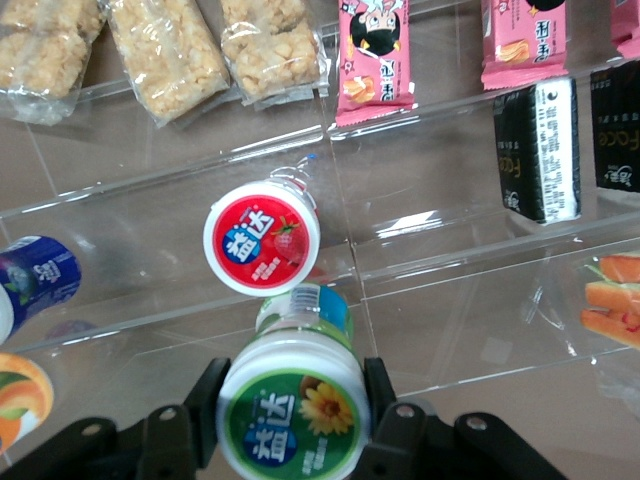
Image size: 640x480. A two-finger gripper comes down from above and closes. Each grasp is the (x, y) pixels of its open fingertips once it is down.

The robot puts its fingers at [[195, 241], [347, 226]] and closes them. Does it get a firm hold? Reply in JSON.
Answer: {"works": true}

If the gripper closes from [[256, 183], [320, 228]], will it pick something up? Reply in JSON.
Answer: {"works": false, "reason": "too_narrow"}

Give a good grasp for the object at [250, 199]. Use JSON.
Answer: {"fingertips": [[211, 185], [326, 271]]}

